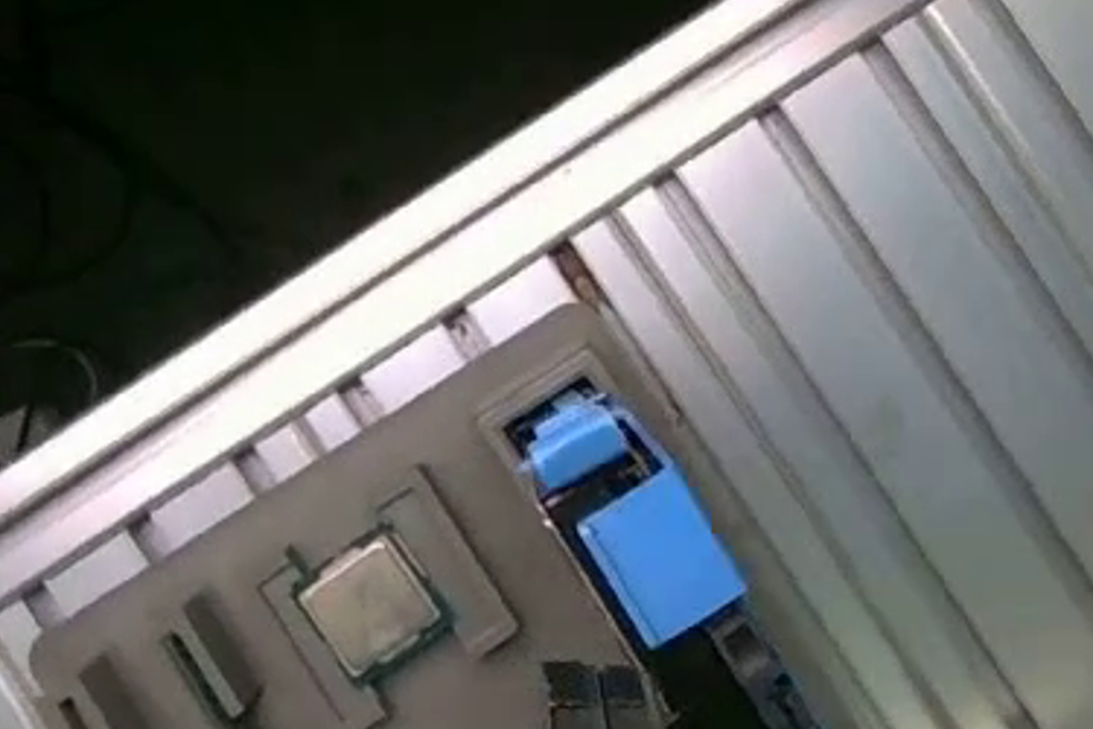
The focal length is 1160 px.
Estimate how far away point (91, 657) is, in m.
0.353
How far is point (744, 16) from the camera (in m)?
0.370
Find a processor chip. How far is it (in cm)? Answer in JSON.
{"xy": [371, 610], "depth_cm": 34.3}
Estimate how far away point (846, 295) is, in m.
0.368
